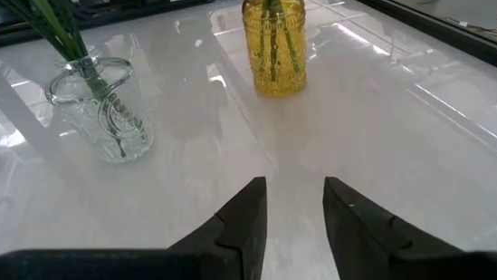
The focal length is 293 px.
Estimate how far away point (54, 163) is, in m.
0.286
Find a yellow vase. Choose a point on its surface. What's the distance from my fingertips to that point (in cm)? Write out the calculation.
Where the fingertips would meet: pixel (295, 190), depth ≈ 10.9 cm
Yellow vase: pixel (273, 40), depth ≈ 29.3 cm
Forward = object depth − fingertip depth = 29.3 − 10.9 = 18.4 cm
Right of the fingertips ≈ -0.4 cm
Down from the fingertips ≈ -12.0 cm
Straight-line distance = √(forward² + right² + down²) = √(18.4² + (-0.4)² + (-12.0)²) = 22.0 cm
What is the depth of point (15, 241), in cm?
22.2
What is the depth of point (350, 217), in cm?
7.6
